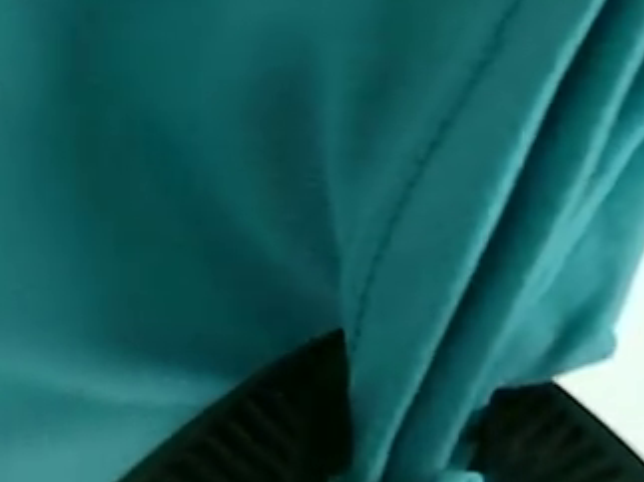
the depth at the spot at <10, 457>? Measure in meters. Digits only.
0.15
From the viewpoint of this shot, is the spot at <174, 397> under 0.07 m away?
no
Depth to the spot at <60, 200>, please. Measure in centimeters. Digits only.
15
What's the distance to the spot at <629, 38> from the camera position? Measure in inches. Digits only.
4
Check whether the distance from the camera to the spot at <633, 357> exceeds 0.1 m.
yes
